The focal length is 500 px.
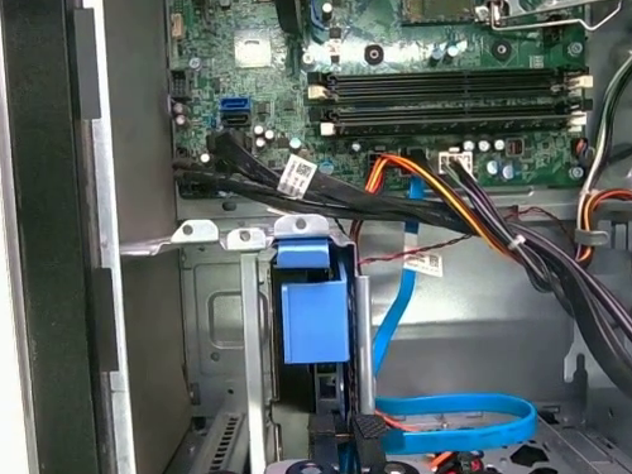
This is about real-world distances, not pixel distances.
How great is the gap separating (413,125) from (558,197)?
0.346 ft

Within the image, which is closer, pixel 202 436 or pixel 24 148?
pixel 24 148

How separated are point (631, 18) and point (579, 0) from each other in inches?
1.55

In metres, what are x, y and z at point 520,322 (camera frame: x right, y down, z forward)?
(0.132, 0.056, 0.323)

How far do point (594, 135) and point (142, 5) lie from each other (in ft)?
0.875

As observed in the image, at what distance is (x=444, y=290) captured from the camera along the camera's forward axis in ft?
1.057

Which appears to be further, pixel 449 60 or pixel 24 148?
pixel 449 60

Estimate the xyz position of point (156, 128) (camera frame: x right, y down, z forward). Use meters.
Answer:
(-0.084, -0.057, 0.263)

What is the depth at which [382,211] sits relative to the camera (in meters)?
0.240

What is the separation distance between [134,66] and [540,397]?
31.0 centimetres

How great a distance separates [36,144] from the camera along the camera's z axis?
0.466 ft

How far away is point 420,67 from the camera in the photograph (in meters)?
0.297

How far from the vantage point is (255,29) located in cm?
29.5

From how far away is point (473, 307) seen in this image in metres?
0.323

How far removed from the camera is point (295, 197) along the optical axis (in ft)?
0.778

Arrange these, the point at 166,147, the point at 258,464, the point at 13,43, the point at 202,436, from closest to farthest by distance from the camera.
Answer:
the point at 13,43 → the point at 258,464 → the point at 166,147 → the point at 202,436

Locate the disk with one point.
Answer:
(315,315)

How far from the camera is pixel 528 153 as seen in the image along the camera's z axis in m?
0.299
